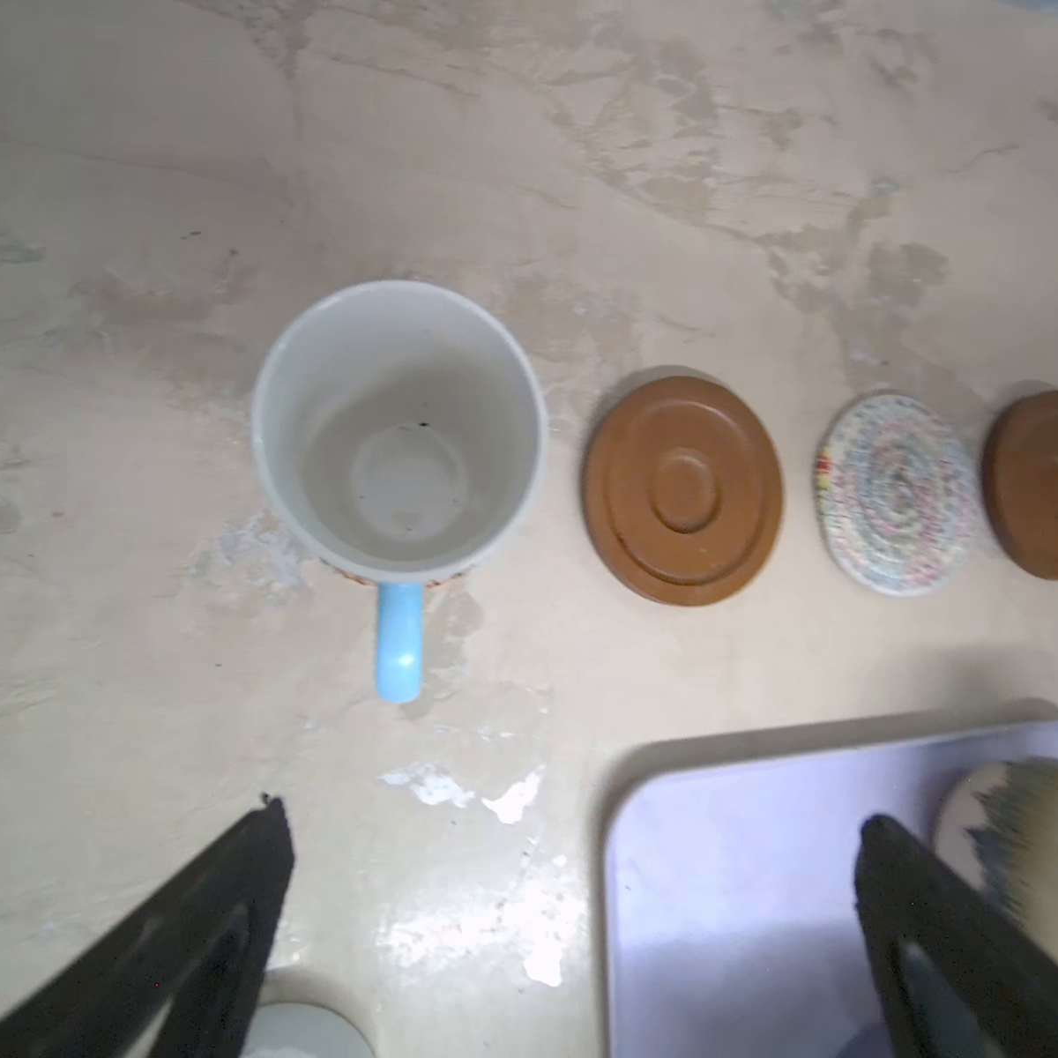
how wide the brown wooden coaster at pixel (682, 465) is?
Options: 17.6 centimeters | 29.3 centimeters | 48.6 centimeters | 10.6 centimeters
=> 10.6 centimeters
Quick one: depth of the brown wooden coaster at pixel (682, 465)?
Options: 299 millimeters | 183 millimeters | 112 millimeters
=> 299 millimeters
